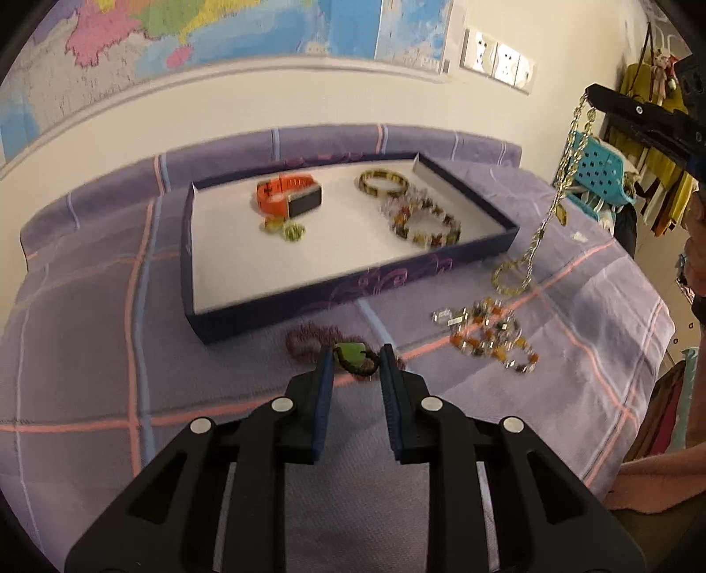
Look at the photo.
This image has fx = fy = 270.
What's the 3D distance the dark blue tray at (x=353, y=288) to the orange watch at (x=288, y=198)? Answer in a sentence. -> I get 0.111 meters.
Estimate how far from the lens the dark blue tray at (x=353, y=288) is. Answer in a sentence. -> I'd estimate 0.179 meters.
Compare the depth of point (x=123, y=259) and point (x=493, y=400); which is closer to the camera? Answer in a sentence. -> The nearer one is point (x=493, y=400).
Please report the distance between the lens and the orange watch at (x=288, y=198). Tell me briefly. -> Looks like 0.230 meters.
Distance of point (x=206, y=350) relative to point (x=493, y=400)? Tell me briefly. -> 0.187 meters or so.
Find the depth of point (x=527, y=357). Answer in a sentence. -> Point (x=527, y=357) sits about 0.170 meters away.
